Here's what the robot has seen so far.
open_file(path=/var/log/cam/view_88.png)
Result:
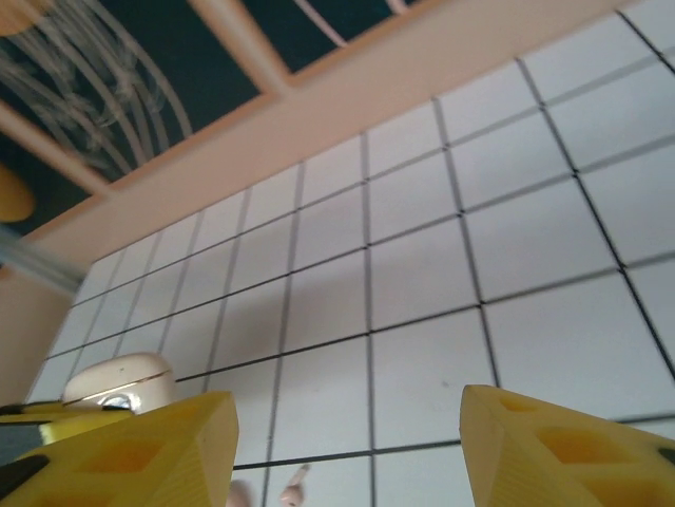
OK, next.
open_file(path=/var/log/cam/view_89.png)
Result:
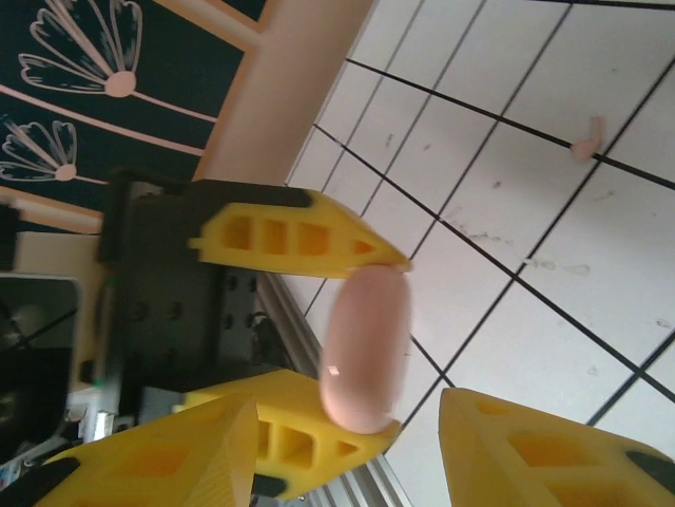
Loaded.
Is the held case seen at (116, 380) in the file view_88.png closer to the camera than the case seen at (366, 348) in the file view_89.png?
No

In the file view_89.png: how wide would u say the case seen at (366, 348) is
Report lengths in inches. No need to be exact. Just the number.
1

